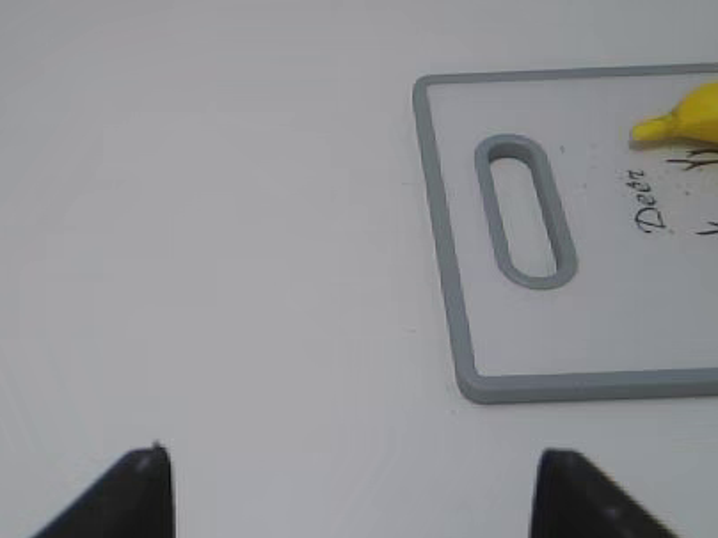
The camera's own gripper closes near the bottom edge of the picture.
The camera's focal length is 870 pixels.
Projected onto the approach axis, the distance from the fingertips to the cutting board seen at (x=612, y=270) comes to 0.302 m.
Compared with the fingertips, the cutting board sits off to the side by 0.131 m right.
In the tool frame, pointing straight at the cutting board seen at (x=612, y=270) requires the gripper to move down.
